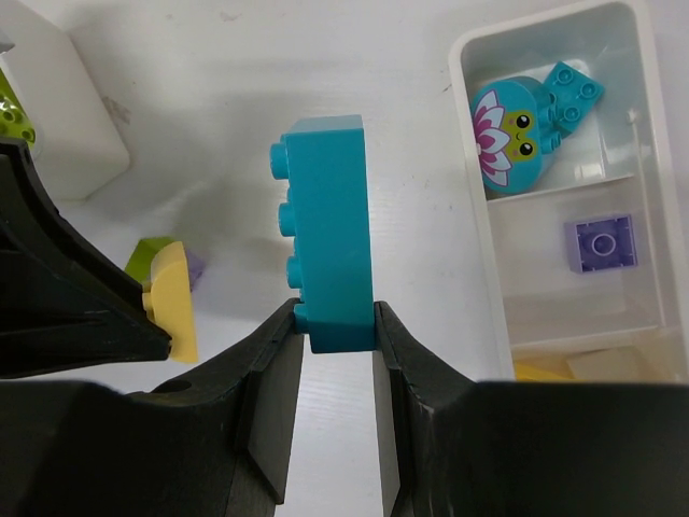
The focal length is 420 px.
The distance from the camera to the point at (546, 58) is ten inches.
From the point at (305, 153) to the point at (11, 194) it is six inches.
The 3D distance between the point at (263, 467) and the point at (363, 417) comes to ten inches.
